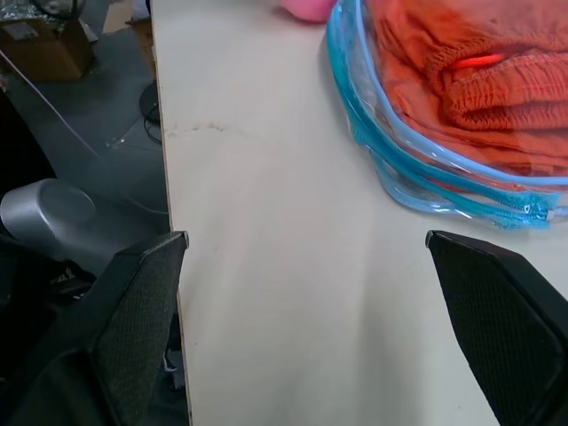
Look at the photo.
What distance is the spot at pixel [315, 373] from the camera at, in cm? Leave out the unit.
14.8
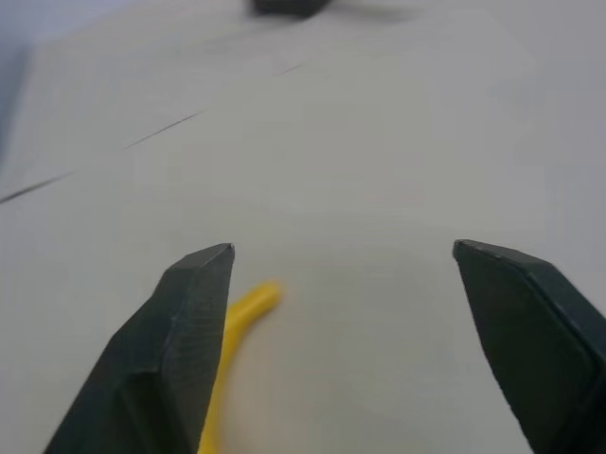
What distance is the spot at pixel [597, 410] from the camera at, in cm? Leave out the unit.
5.7
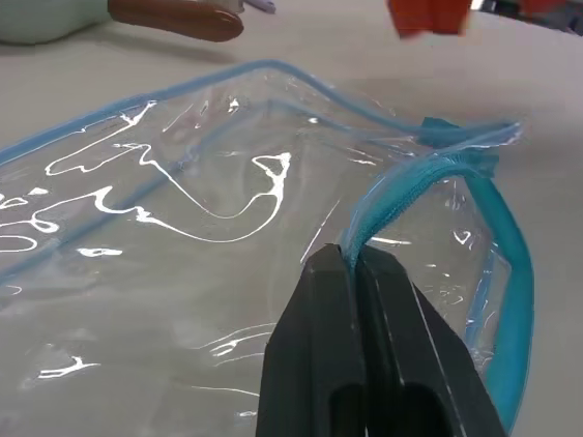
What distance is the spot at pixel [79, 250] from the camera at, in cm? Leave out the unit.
18.7
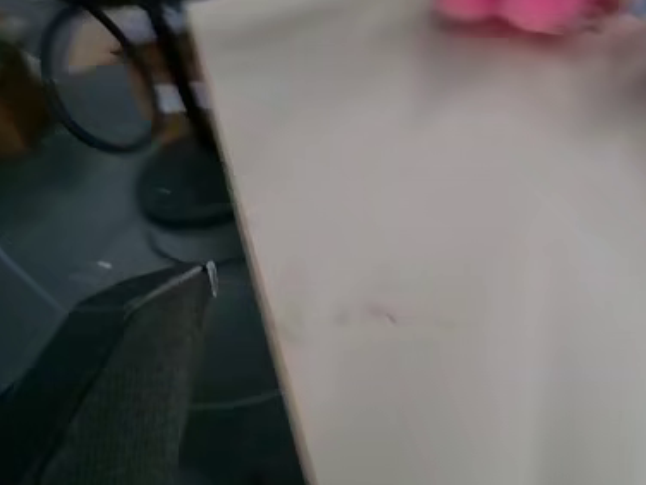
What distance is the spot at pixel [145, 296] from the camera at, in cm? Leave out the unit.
8.2
